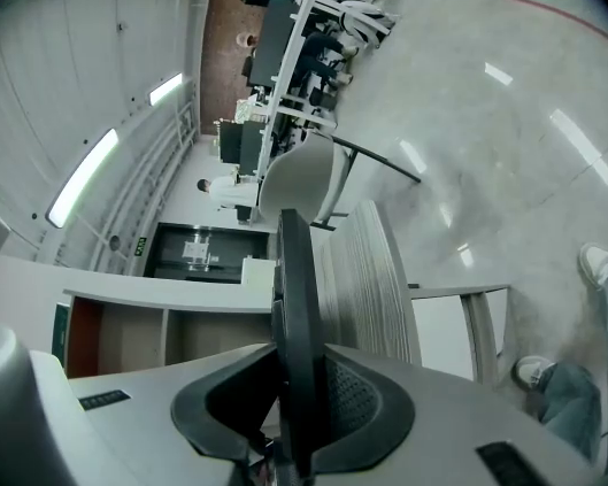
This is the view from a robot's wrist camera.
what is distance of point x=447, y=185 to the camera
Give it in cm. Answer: ~68 cm
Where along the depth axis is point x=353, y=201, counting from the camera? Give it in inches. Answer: ~55 in
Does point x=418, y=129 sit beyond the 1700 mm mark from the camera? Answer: No
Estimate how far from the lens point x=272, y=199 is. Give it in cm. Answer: ~65 cm
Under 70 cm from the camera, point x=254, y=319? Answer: Yes
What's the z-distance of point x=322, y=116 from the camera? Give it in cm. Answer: ~200 cm
